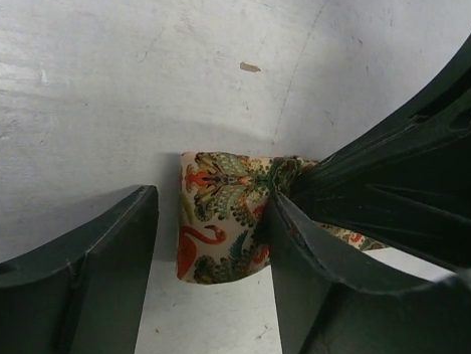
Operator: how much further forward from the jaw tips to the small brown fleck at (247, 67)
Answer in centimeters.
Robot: Along where the gripper points, the separation between its tips and the small brown fleck at (247, 67) is 6cm.
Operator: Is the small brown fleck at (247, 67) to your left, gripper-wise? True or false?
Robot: False
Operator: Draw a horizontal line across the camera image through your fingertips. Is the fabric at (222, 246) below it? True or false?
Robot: True.
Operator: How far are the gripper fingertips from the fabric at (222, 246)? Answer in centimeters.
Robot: The straight-line distance between the gripper tips and the fabric at (222, 246) is 2cm.
